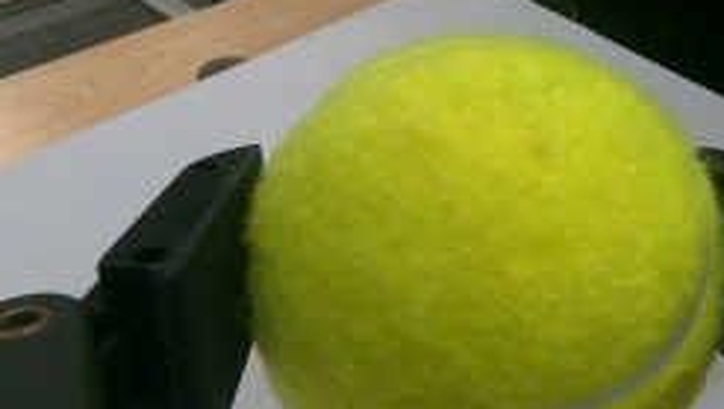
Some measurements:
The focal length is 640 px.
The range from the camera to pixel (122, 372) is 8.1 cm.
Pixel (572, 295) and pixel (122, 72) differ in depth, and the closer of them is pixel (572, 295).
Between pixel (122, 372) and pixel (210, 386), the distance is 1.2 cm.
